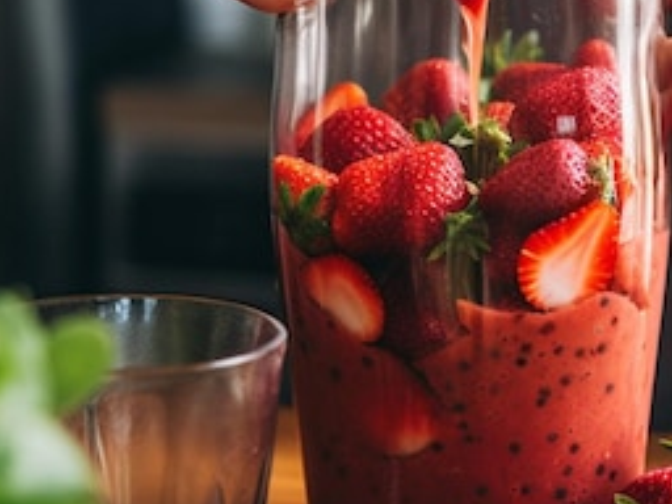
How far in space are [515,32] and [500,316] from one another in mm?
124

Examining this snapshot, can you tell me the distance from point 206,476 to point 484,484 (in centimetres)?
13

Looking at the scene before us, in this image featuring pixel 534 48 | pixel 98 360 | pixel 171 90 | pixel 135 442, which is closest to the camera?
pixel 98 360

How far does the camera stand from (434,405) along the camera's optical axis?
739 millimetres

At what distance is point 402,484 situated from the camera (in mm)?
756

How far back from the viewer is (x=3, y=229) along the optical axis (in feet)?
7.06

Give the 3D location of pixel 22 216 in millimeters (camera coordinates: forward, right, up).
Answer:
(2155, -345, 39)

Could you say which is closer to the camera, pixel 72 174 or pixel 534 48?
pixel 534 48

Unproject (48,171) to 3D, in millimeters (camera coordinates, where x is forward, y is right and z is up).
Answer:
(2166, -318, 89)

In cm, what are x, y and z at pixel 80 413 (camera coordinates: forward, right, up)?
(65, -8, -5)

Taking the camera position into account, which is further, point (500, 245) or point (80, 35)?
point (80, 35)

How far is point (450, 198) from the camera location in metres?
0.70

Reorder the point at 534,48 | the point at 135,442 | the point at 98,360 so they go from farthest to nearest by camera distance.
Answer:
the point at 534,48, the point at 135,442, the point at 98,360

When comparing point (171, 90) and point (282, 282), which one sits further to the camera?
point (171, 90)

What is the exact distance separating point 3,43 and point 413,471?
1.45 m

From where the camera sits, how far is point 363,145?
74cm

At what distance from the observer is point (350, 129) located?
0.74 metres

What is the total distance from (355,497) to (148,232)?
1.35 meters

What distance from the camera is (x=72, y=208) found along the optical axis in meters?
2.19

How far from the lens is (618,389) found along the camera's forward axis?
30.1 inches

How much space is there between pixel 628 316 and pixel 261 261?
133 centimetres

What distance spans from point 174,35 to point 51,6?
0.23 metres

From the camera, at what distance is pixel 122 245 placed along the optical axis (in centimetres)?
212
